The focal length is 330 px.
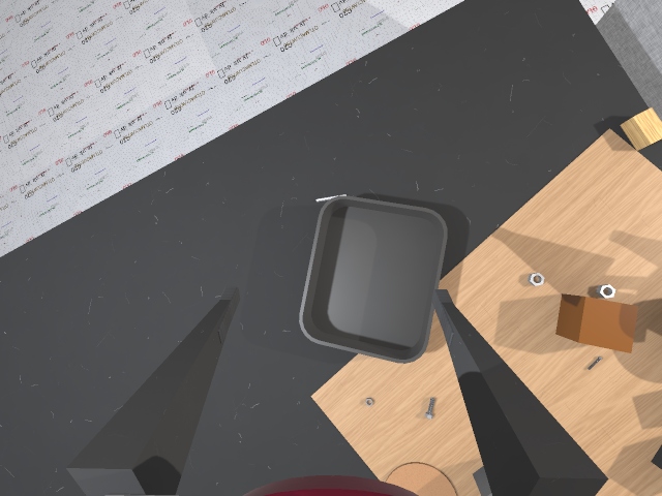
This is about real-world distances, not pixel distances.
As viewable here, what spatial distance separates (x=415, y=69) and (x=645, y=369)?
1.658 feet

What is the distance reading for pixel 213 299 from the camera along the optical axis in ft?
1.73

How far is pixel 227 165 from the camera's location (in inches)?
21.25

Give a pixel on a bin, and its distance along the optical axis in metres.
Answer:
[373,278], 0.482 metres

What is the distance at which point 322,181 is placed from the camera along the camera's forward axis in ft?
1.68

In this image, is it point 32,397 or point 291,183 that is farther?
point 32,397

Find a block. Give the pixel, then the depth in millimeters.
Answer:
(597, 322), 384 millimeters

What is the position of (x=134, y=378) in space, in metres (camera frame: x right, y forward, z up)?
(-0.318, 0.541, -0.212)

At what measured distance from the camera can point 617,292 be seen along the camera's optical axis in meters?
0.43

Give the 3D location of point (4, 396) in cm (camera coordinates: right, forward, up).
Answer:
(-56.9, 58.1, -25.9)

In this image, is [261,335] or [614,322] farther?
[261,335]

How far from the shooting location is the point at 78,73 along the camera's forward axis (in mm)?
1564

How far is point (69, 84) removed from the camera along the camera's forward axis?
156.8 cm

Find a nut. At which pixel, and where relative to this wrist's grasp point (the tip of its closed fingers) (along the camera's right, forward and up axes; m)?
(540, 279), offset (0.276, 0.260, -0.017)

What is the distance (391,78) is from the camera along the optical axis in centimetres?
50.4

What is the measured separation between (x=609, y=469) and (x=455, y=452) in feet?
0.60

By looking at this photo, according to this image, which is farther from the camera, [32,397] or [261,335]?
[32,397]

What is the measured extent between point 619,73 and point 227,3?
155.3 cm

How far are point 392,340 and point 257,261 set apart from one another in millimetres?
235

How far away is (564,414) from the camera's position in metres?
0.43

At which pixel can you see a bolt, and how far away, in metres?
[430, 408], 0.453 metres
